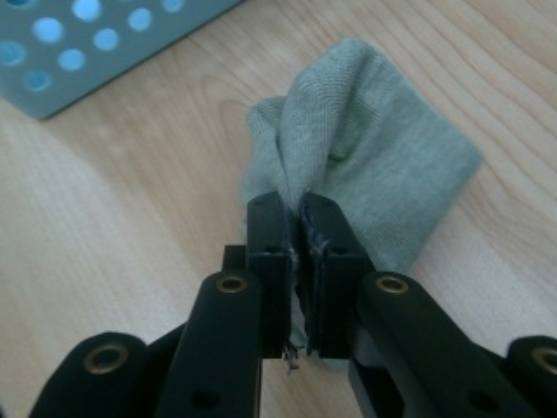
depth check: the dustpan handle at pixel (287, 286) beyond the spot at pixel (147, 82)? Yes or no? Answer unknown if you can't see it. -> unknown
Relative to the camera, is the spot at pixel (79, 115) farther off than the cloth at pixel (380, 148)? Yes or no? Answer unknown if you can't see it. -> yes
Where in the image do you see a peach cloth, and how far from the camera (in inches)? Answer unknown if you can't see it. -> unknown
